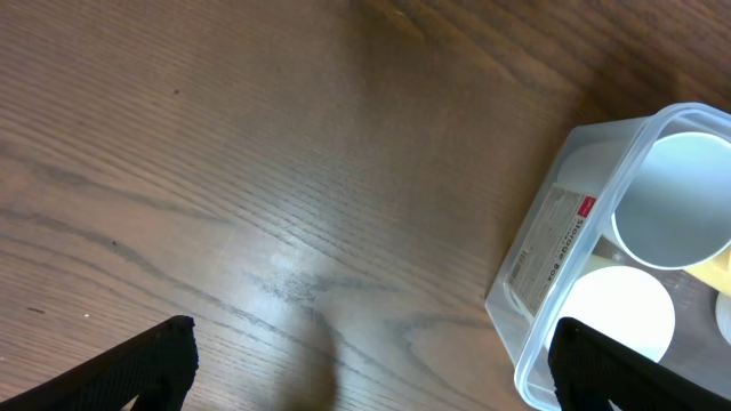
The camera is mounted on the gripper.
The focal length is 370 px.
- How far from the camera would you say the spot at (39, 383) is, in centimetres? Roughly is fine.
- Estimated at 31 cm.
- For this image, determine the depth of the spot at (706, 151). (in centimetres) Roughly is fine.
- The depth is 20 cm.
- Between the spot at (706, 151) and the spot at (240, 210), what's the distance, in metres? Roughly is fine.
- The distance is about 0.30 m.
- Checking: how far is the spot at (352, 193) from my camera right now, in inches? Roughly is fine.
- Close to 11 in.
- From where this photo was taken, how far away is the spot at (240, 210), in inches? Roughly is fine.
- Around 11 in.
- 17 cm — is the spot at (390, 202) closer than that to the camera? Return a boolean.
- false
